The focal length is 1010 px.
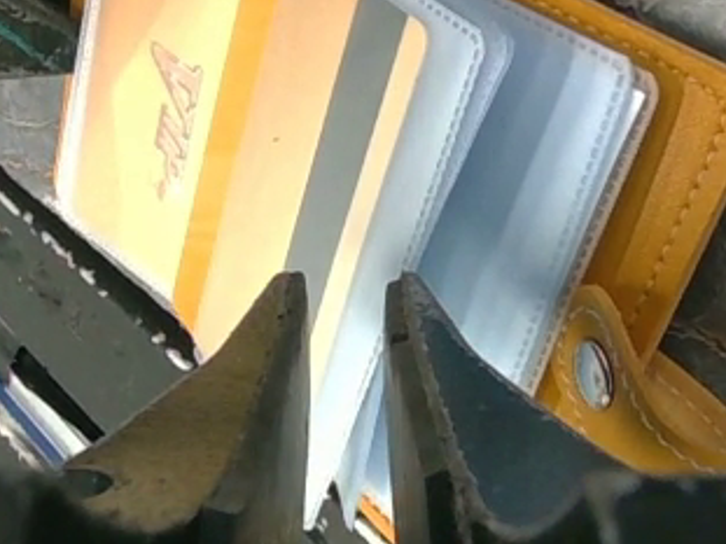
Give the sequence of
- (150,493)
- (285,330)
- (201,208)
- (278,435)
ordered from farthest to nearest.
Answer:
(201,208) > (285,330) > (278,435) > (150,493)

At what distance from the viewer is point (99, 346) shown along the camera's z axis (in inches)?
10.58

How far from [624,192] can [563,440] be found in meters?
0.066

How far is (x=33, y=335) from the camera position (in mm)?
292

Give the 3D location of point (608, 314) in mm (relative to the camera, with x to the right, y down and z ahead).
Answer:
(35, 6, 145)

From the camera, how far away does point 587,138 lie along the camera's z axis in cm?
13.9

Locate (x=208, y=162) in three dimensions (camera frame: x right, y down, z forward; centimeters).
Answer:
(-3.0, -2.2, 19.6)

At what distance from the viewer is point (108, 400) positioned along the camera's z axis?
0.270 meters

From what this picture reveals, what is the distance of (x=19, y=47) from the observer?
8.44 inches

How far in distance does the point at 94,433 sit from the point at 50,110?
0.289 ft

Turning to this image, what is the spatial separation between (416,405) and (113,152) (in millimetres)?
142

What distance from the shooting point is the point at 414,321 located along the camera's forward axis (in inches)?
4.78

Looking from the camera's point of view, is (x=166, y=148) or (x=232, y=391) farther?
(x=166, y=148)

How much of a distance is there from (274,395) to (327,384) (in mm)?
69

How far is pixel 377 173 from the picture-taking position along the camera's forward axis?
6.02 inches

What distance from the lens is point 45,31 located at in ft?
0.702

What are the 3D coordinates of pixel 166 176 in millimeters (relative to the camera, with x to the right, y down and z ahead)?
(-40, -20, 207)

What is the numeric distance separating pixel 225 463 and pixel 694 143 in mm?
86

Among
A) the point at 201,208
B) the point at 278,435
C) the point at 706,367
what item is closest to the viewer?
the point at 278,435

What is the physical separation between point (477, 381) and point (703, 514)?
68 millimetres

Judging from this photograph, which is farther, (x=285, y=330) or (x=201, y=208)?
(x=201, y=208)

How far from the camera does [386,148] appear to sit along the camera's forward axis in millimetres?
150
